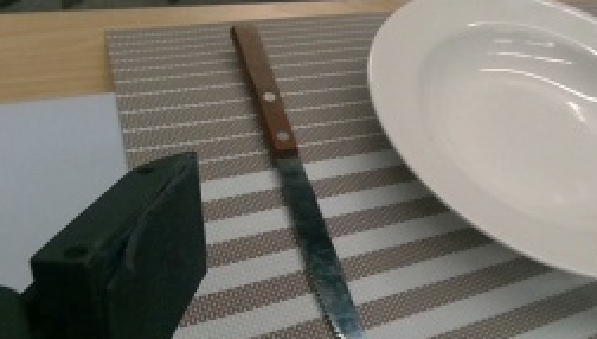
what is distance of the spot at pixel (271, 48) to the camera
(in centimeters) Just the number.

32.6

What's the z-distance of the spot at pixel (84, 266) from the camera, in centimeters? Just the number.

6.5

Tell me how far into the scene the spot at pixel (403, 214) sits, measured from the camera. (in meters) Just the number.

0.250

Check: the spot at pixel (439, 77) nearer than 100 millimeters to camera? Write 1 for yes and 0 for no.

0

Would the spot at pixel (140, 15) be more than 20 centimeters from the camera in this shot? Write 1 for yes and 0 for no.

1

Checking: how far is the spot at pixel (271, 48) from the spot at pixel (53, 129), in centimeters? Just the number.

13.3

